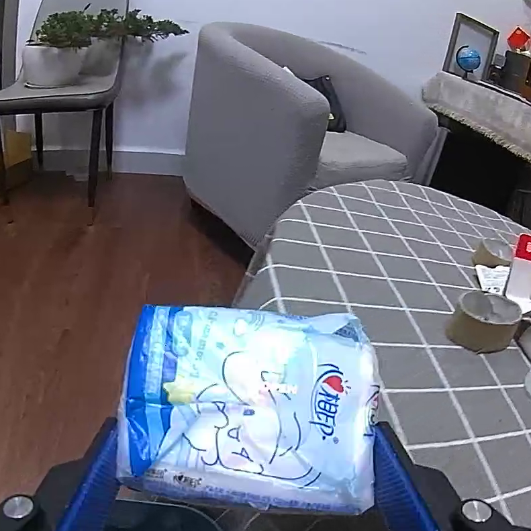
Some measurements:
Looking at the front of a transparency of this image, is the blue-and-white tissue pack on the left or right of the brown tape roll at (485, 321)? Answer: left
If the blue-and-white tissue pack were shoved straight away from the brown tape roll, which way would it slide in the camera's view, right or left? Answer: left
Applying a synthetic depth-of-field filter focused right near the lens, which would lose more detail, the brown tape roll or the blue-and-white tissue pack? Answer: the brown tape roll
